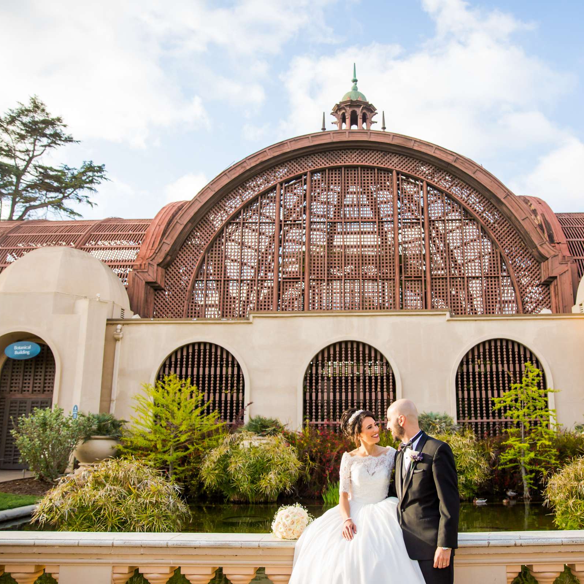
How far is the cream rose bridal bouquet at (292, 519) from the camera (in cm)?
352.1
